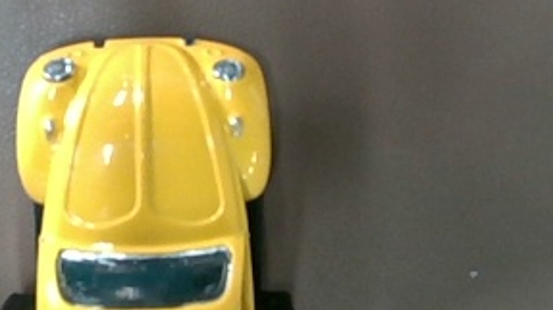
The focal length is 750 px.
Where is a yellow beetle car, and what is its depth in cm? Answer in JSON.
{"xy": [141, 131], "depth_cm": 13.1}
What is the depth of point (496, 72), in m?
0.154
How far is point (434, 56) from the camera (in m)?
0.153
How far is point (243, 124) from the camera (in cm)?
14.0
